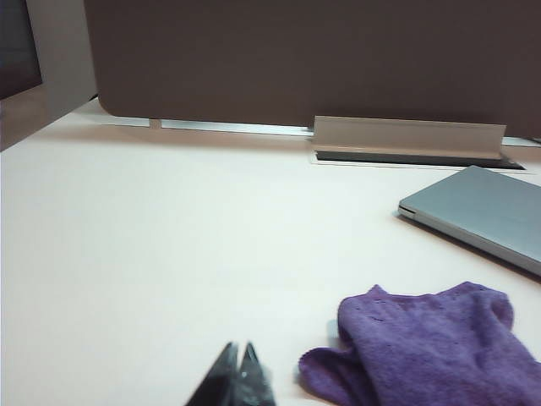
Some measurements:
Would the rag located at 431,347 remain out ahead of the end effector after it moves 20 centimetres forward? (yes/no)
no
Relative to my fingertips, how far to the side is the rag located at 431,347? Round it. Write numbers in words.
right: twelve centimetres
